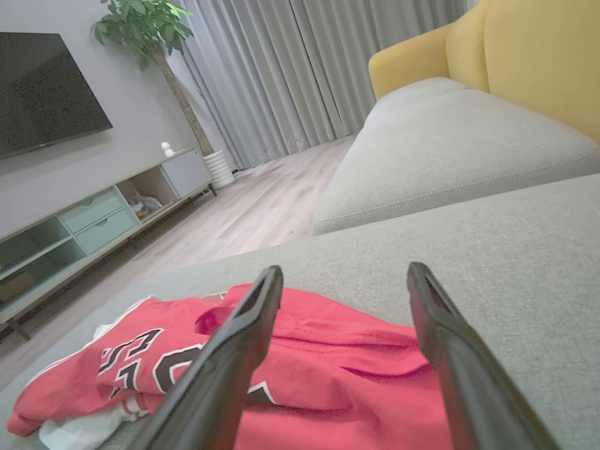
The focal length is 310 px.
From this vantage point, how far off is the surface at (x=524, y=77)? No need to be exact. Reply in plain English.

Around 83 centimeters.

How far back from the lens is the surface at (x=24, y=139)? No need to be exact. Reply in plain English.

About 206 centimeters.

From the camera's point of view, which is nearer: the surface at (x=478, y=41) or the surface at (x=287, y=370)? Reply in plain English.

The surface at (x=287, y=370) is closer.

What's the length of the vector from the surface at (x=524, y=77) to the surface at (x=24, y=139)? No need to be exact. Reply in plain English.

That's roughly 261 centimeters.

